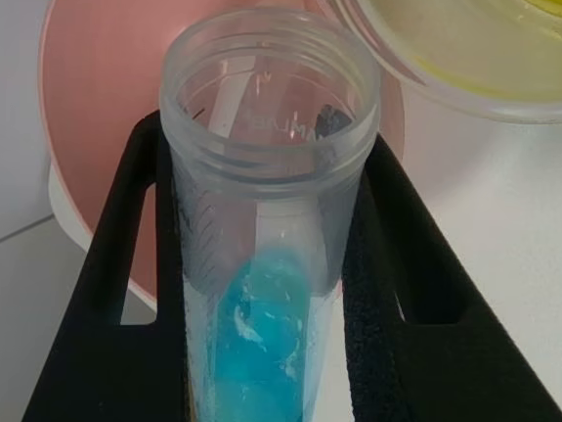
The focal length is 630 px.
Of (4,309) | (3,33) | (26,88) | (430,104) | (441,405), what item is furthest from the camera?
(4,309)

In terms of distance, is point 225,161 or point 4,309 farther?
point 4,309

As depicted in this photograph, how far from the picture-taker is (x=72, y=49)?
0.245 metres

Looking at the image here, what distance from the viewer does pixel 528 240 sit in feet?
0.816

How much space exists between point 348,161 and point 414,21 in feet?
0.505

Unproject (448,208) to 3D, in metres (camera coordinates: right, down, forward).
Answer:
(0.065, -0.002, 0.261)

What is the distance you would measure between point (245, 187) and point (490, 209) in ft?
0.569

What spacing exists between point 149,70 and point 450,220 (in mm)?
141

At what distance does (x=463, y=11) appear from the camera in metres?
0.224

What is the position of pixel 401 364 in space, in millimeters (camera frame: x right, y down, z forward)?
(13, 17, 76)

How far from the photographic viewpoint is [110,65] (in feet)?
0.853

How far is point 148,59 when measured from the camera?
267 millimetres

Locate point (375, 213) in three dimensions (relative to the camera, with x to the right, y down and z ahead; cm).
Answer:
(1.5, 0.0, 10.2)

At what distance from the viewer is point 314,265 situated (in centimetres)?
11.3

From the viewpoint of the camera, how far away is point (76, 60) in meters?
0.249

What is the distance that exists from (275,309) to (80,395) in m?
0.051

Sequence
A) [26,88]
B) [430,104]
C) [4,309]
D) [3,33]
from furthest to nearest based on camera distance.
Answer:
[4,309]
[26,88]
[3,33]
[430,104]

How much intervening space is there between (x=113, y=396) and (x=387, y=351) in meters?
0.033

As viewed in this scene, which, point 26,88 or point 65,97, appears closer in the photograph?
point 65,97

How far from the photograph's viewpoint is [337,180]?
0.103m

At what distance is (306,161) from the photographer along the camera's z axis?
0.100m

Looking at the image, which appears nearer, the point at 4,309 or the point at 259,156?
the point at 259,156
